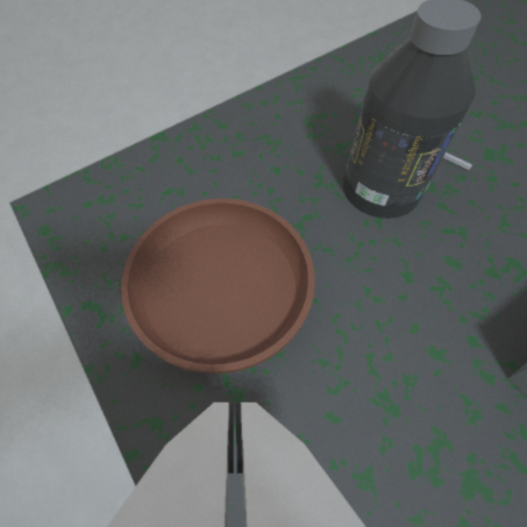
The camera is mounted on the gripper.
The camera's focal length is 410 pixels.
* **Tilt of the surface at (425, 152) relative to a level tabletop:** 90°
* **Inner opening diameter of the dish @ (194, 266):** 11.6 cm
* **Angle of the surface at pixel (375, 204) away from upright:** 1°
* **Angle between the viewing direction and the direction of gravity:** 30°
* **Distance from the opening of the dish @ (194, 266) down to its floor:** 1.7 cm
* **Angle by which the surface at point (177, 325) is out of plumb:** 90°
